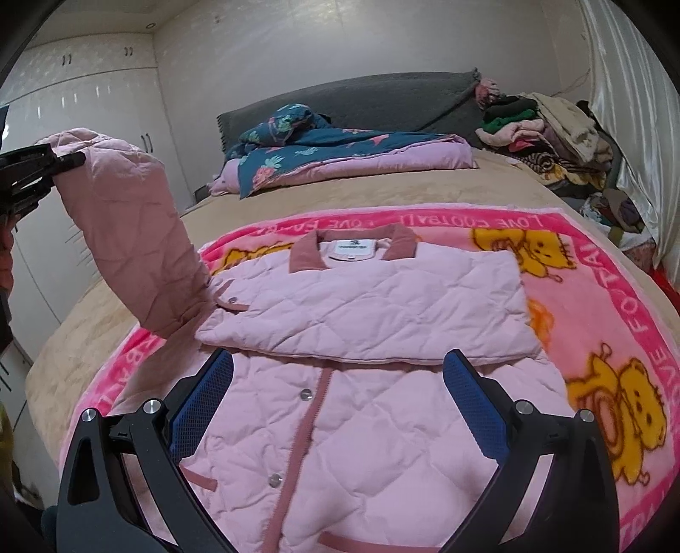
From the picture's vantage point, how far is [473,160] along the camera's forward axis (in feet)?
3.301

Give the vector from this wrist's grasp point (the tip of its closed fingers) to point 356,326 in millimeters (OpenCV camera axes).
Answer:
(18, 14, 143)

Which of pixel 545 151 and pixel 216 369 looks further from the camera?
pixel 545 151

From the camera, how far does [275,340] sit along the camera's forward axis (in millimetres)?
284

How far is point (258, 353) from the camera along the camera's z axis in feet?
1.003

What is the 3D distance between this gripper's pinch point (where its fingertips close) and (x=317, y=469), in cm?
13.2

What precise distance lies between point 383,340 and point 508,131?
1.534m

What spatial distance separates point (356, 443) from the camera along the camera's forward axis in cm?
19.2

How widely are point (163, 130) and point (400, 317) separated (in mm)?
2936

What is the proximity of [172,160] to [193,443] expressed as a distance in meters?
2.956

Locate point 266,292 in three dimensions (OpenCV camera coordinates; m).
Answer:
(-0.107, 0.019, 0.376)

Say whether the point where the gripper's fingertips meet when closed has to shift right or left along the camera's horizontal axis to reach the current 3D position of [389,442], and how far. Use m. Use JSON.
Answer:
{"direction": "right", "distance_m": 0.042}

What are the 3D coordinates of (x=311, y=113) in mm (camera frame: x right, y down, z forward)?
(-152, -920, 1243)

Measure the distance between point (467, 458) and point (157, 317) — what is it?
431mm

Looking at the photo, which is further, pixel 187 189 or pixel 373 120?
pixel 187 189

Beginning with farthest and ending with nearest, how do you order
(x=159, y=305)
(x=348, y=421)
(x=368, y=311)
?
(x=159, y=305) → (x=368, y=311) → (x=348, y=421)

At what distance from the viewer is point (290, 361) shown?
11.30 inches

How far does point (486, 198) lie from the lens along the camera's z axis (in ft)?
2.266

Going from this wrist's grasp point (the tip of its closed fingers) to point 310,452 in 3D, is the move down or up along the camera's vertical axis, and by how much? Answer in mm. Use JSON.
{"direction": "down", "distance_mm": 114}

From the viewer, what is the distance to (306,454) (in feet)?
0.617

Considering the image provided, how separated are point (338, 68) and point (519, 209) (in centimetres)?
185.2

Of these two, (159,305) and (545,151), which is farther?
(545,151)

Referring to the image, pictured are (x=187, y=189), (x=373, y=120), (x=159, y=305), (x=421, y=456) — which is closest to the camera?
(x=421, y=456)

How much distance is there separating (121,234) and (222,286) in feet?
0.673

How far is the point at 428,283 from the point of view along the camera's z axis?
1.036 ft

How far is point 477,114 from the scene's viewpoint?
140.4 cm

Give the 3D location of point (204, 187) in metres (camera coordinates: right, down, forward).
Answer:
(-1.228, -0.831, 2.057)
